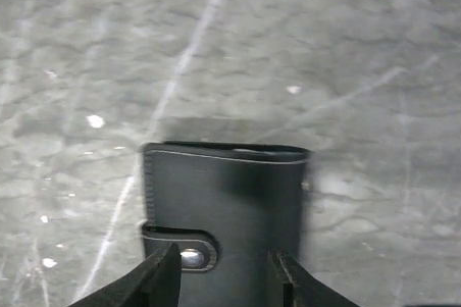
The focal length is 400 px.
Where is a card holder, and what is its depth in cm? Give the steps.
Position in the image: (225, 201)
Edge pixels: (142, 237), (299, 246)
Span in pixels = sqrt((299 - 142)^2 + (246 - 237)^2) = 157 px
Actual span: about 7.7 cm
Depth = focal length * actual span / span in pixels = 400 * 7.7 / 157 = 19.6 cm
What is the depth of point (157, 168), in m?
0.186
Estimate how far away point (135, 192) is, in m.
0.211
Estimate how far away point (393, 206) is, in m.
0.196
